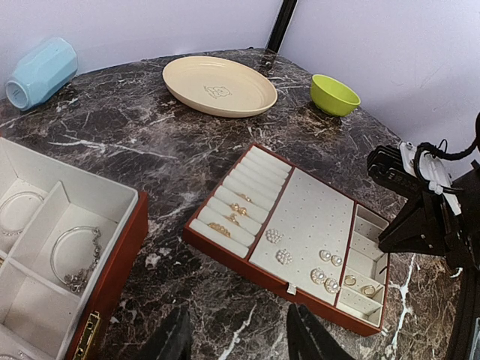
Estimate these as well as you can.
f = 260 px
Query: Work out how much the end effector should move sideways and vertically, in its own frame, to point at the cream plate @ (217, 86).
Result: To line the gripper up with the cream plate @ (217, 86) in its own frame, it should move 3.3 centimeters to the left and 6.3 centimeters up.
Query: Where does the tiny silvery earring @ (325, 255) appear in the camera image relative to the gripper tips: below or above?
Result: In the camera image, the tiny silvery earring @ (325, 255) is above the gripper tips.
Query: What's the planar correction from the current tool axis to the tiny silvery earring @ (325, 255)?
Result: It's 8.5 centimeters to the right and 7.0 centimeters down in the gripper's frame.
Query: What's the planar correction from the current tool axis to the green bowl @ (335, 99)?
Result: The sideways and vertical offset from the gripper's axis to the green bowl @ (335, 99) is 18.7 centimeters to the right and 4.8 centimeters up.
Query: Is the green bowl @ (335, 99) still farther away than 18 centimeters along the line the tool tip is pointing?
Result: yes
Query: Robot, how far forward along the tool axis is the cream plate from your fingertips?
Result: 40.8 centimeters in the pointing direction.
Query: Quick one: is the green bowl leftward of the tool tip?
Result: no
